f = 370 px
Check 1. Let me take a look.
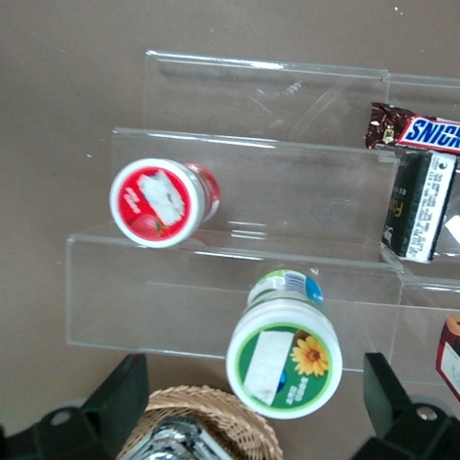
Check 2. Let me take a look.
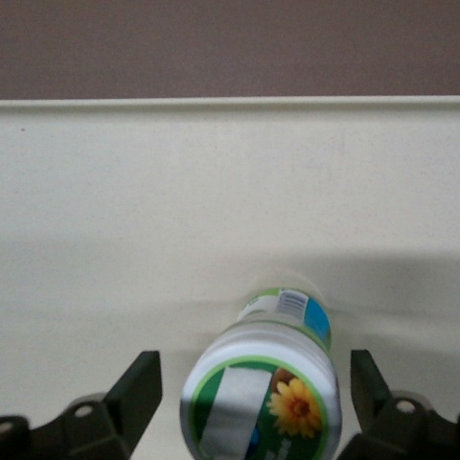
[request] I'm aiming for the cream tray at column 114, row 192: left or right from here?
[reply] Pretty sure it's left.
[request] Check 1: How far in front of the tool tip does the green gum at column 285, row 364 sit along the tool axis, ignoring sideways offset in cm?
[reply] The green gum at column 285, row 364 is 1.5 centimetres ahead.
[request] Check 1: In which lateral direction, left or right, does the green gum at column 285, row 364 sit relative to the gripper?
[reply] Right, no doubt.
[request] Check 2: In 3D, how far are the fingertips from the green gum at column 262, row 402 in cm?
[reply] Looks like 3.7 centimetres.
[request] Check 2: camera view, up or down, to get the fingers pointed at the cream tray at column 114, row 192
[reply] It has to go up to point at the cream tray at column 114, row 192.
